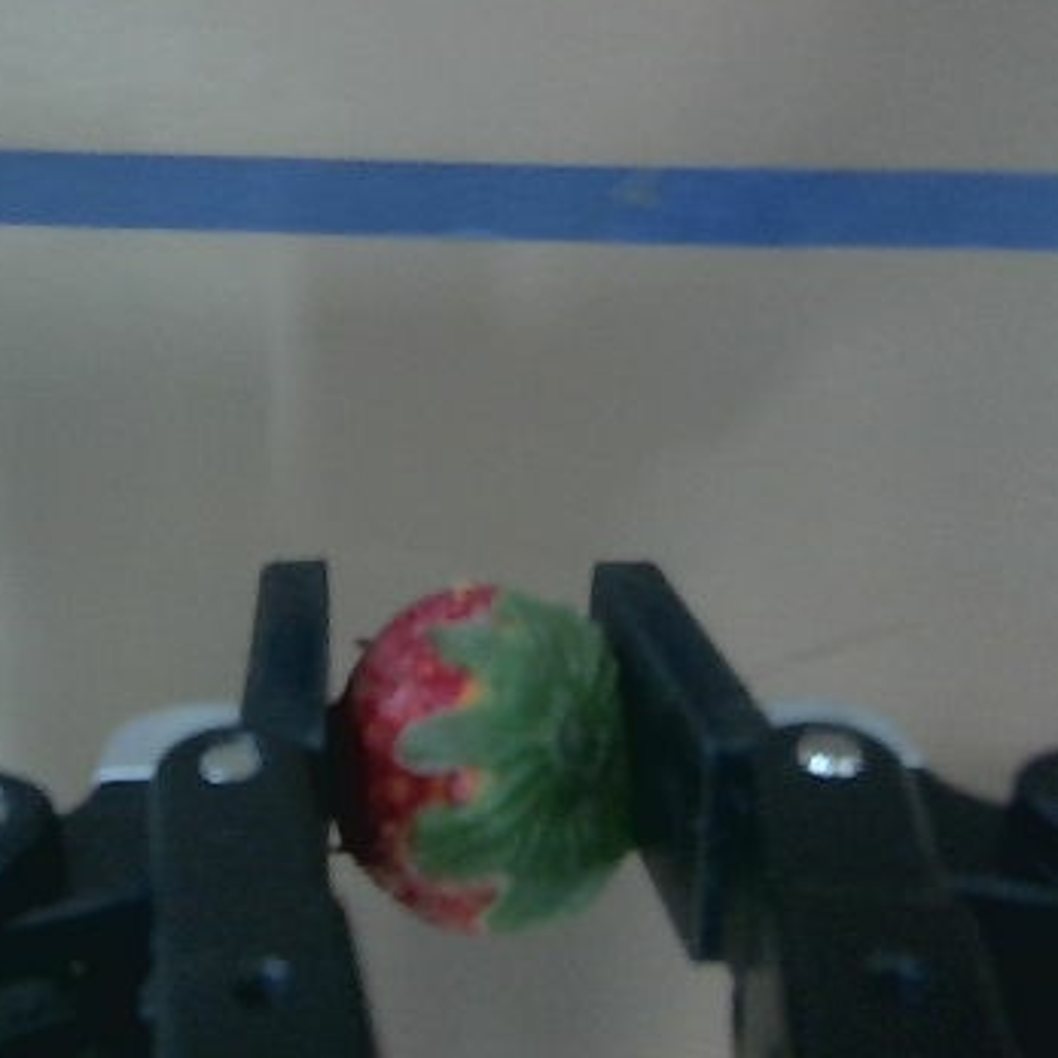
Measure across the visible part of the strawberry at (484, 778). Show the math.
Real size ~ 3.1 cm
Endpoints: (478, 586), (489, 930)
Size in the image = sqrt((489 - 478)**2 + (930 - 586)**2) = 344 px
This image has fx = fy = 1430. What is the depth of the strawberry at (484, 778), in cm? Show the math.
Distance = focal length * real size / size in the image = 1430 * 3.1 / 344 = 12.9 cm
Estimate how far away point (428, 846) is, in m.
0.126
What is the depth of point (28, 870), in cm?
10.4
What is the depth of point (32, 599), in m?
0.198
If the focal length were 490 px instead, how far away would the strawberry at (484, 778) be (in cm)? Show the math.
Distance = focal length * real size / size in the image = 490 * 3.1 / 344 = 4.4 cm
